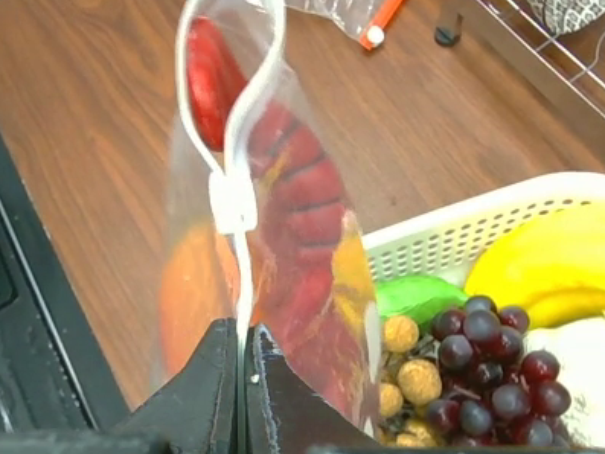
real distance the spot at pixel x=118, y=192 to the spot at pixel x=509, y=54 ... 35.9 centimetres
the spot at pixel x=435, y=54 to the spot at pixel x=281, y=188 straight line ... 43.5 centimetres
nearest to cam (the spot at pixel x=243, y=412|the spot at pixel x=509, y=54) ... the spot at pixel x=243, y=412
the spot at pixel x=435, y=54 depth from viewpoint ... 56.5 centimetres
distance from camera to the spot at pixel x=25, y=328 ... 51.5 centimetres
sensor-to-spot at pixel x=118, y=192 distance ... 55.7 centimetres
